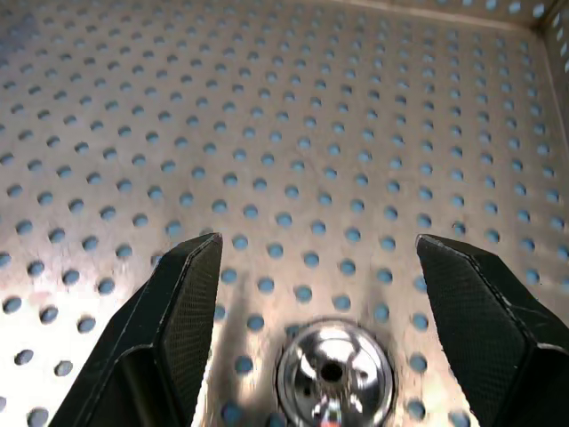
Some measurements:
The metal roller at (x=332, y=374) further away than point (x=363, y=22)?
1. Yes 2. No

2.

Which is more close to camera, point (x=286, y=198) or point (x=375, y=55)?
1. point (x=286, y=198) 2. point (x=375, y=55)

1.

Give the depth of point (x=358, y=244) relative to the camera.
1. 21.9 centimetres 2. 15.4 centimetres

2.

